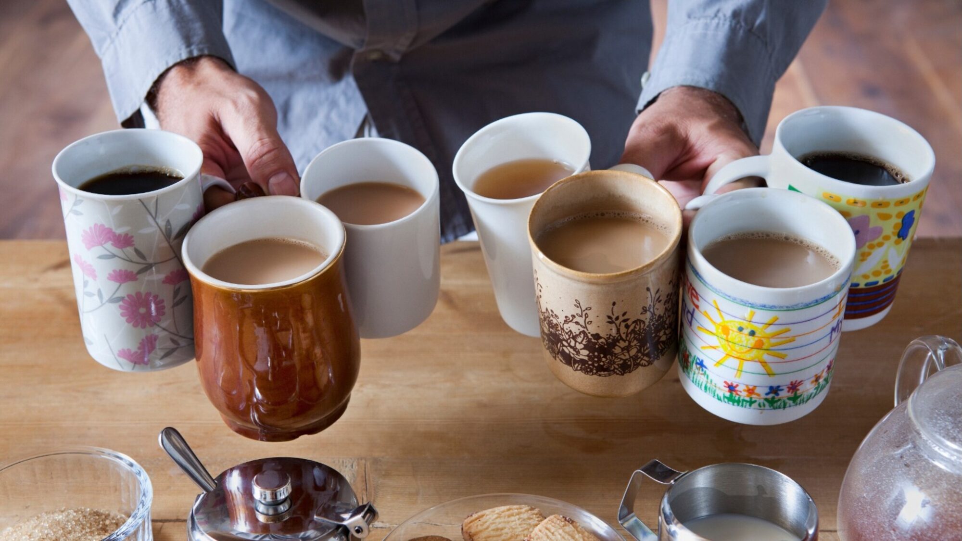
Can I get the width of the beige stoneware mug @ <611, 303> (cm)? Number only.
7.1
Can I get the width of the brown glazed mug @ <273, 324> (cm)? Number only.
7.9
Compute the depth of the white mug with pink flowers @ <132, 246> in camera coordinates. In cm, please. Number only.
68.4
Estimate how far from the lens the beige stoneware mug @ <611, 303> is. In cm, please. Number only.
66.0
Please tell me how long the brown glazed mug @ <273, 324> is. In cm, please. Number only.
12.3
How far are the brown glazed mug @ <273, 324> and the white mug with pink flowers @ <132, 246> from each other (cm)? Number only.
8.7
